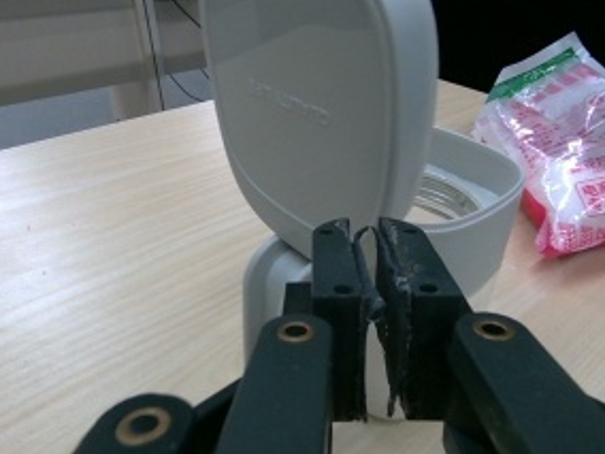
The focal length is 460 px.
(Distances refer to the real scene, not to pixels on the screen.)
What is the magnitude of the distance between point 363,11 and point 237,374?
178mm

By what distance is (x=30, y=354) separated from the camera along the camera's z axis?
0.232m

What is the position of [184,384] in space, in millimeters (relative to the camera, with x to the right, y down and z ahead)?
(-54, 73, 217)

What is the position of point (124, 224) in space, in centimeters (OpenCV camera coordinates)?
(-12.1, -0.2, 32.4)

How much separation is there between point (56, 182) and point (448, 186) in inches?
12.33

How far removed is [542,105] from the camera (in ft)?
1.198

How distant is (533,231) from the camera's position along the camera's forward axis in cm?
31.1

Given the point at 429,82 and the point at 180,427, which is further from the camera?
the point at 429,82

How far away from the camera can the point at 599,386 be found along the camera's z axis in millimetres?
209

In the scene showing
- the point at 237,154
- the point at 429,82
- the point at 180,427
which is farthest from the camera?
the point at 237,154

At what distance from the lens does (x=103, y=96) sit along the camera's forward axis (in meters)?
2.113

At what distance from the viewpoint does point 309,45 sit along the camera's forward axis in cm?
10.5

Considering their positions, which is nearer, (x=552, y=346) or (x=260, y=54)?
(x=260, y=54)

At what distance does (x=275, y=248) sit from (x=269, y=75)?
56 mm

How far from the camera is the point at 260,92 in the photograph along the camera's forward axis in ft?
0.419

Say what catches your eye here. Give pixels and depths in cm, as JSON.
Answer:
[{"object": "white hinged lid", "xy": [320, 96], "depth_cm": 11.0}, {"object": "open container", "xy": [467, 197], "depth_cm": 18.5}]

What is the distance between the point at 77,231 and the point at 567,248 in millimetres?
315

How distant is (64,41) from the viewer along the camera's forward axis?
1.468 meters
